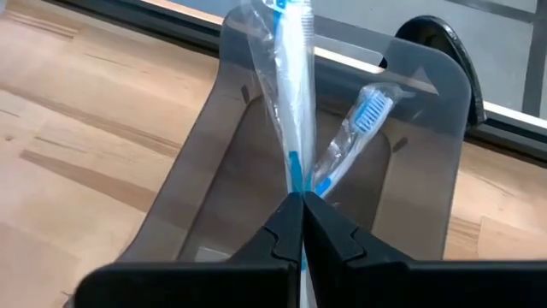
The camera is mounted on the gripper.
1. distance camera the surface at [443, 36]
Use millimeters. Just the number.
193
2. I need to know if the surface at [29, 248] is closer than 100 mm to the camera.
No.
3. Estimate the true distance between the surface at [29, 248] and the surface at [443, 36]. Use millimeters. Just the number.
326
